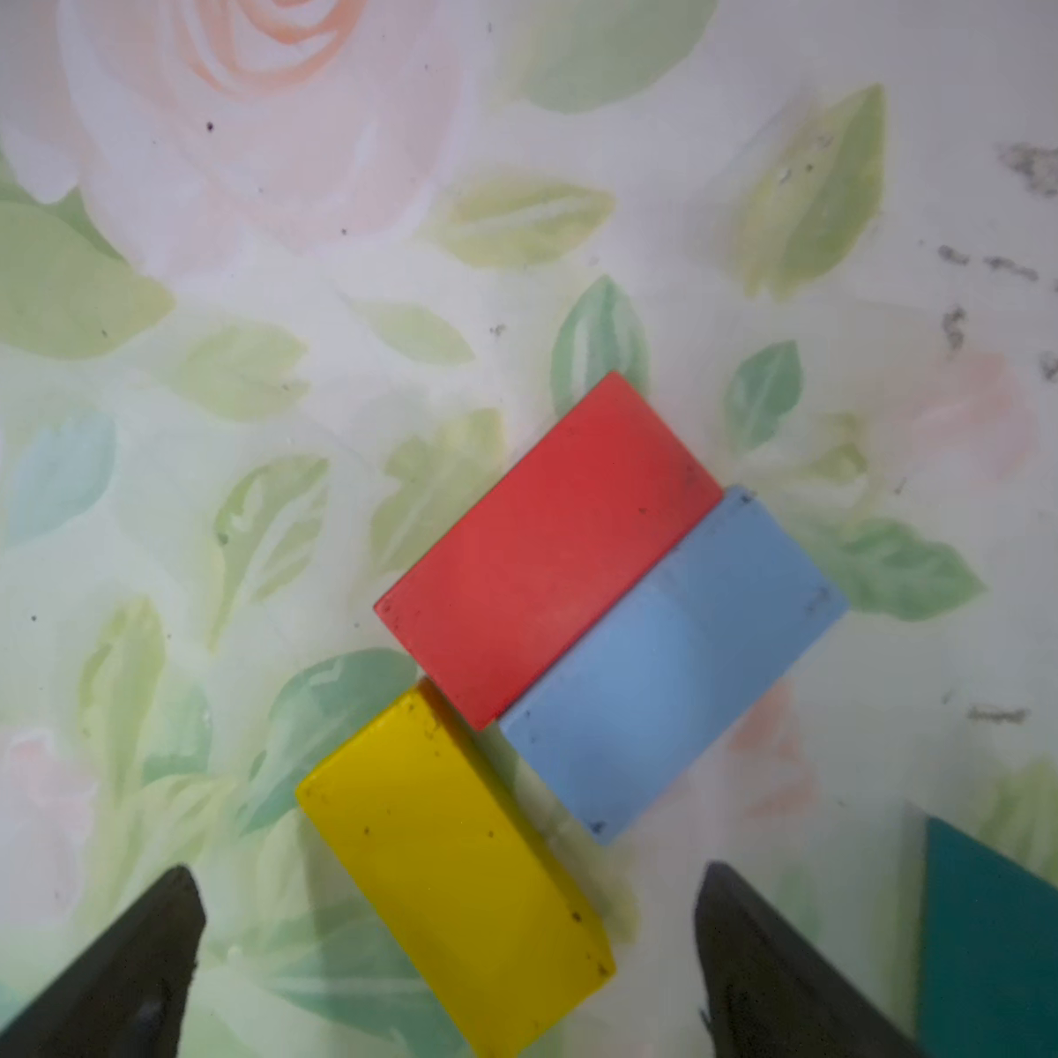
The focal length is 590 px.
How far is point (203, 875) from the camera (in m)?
0.126
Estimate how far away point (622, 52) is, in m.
0.119
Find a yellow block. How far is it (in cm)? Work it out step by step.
Location: (493, 923)
Edges: (387, 925), (529, 825)
Size in the image = √((529 − 387)² + (925 − 825)²) = 174 px
True size ≈ 3.1 cm
Distance from the camera = focal length × true size ÷ size in the image = 590 × 3.1 ÷ 174 = 10.5 cm
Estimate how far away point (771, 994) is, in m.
0.072
